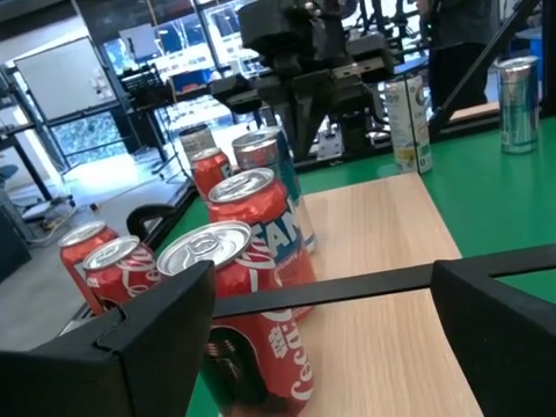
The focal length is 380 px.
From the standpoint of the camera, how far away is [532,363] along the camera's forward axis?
6.7 centimetres

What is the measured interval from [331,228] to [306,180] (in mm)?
314

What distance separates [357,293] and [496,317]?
51mm

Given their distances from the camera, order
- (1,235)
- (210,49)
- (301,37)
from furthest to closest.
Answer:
(210,49)
(1,235)
(301,37)

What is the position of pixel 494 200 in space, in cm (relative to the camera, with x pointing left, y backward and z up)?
(-28.5, -48.3, 1.0)

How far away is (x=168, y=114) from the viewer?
3940 millimetres

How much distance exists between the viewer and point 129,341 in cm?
6.2

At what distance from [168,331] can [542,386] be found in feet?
0.23

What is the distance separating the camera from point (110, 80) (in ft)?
12.37

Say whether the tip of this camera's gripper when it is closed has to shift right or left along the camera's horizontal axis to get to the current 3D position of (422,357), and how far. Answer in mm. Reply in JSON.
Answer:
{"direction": "right", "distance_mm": 82}

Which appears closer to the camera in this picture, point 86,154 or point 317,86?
point 317,86

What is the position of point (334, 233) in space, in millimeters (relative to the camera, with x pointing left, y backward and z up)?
(-64, -427, -29)

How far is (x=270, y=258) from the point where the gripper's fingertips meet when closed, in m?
0.10

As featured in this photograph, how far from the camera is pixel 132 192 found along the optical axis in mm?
3977

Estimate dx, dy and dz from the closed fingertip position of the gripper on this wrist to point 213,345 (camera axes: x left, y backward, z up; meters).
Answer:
(0.047, -0.087, -0.052)

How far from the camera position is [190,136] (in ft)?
2.14

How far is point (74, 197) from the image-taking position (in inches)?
166.04

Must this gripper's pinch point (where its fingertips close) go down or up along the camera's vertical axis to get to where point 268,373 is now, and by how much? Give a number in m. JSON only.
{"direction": "down", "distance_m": 0.073}

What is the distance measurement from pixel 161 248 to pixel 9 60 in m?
4.47

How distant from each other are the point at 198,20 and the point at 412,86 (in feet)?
11.80

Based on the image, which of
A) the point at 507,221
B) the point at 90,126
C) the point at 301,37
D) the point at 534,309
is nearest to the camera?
the point at 534,309

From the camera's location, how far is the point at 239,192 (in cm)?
27.4

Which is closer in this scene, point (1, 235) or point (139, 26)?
point (1, 235)

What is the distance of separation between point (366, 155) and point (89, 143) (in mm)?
4224

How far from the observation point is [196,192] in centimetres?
83.1

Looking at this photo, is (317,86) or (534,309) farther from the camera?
(317,86)

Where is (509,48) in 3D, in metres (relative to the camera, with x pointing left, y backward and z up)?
(-0.441, -0.698, 0.306)
